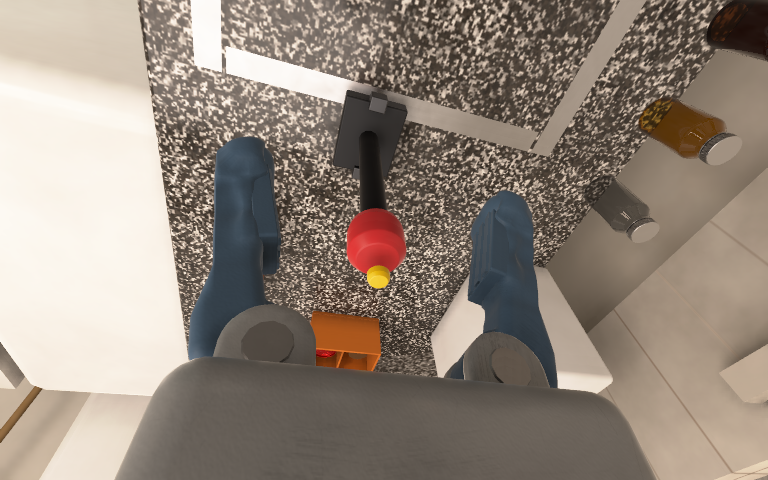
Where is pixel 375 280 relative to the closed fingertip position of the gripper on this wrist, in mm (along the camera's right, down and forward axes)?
(-6, 52, 166)

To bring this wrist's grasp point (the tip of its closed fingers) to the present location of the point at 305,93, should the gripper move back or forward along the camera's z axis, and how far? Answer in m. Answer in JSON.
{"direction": "forward", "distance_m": 0.367}

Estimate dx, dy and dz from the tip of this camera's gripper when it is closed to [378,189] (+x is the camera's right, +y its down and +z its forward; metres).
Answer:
(-0.005, -0.038, 0.256)

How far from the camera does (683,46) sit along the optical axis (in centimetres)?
48.1

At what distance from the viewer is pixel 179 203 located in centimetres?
59.1

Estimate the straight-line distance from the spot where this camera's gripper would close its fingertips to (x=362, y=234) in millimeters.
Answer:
180

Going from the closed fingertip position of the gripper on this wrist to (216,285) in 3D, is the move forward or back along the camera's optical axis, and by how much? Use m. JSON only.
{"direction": "back", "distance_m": 0.051}

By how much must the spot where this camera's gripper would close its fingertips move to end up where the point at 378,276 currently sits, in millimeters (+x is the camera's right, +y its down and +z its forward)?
(-4, 48, 163)

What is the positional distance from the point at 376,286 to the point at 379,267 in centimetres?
1.7

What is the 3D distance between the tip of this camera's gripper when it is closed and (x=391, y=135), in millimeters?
408

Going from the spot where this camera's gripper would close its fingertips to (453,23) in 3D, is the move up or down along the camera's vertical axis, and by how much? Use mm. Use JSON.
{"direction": "up", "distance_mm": 264}

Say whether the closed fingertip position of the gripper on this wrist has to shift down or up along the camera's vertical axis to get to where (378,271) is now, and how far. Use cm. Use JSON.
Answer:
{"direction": "down", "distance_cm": 4.4}

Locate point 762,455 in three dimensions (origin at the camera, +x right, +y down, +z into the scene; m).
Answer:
(0.610, 0.347, 0.550)

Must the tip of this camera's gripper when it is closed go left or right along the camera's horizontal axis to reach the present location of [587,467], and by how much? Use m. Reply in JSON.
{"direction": "right", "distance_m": 0.029}

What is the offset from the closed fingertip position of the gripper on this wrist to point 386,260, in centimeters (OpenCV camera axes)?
(0.3, 3.7, 18.9)

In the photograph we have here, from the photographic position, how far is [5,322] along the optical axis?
838 millimetres

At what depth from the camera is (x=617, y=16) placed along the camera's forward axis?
1.483 ft

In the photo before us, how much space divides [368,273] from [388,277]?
0.057ft

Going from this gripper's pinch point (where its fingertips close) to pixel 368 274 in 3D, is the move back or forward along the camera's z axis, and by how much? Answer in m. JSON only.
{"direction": "forward", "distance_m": 0.168}

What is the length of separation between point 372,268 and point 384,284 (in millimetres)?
17
